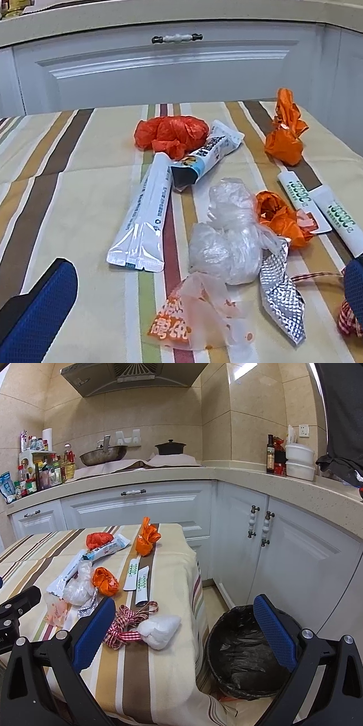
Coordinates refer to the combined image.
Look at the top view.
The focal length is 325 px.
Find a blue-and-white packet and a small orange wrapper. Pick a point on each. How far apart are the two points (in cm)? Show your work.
Blue-and-white packet: at (208, 160), depth ≈ 31.8 cm
Small orange wrapper: at (281, 218), depth ≈ 23.8 cm
Offset in the image plane ≈ 7.2 cm
Depth offset = 31.8 - 23.8 = 8.0 cm
Distance = √(offset in the image plane² + depth offset²) = √(7.2² + 8.0²) = 10.8 cm
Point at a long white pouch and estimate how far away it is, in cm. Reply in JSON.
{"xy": [143, 224], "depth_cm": 25.2}
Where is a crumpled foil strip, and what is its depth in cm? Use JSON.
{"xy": [281, 300], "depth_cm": 19.9}
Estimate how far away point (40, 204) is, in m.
0.299
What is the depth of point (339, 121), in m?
0.832
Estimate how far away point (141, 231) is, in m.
0.247
